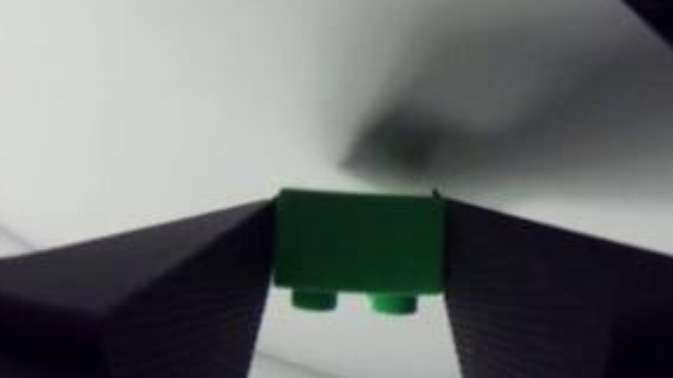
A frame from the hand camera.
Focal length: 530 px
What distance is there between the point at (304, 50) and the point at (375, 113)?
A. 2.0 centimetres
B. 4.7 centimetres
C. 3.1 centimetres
A
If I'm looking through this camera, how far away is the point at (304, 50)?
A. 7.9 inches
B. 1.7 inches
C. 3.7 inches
C
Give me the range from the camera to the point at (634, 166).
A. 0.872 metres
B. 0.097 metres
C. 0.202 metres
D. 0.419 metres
B
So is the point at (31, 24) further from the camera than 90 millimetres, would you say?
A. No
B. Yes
B
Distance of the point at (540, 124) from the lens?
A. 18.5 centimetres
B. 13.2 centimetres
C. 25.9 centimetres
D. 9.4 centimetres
D
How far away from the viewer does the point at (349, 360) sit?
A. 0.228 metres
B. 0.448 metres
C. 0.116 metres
B
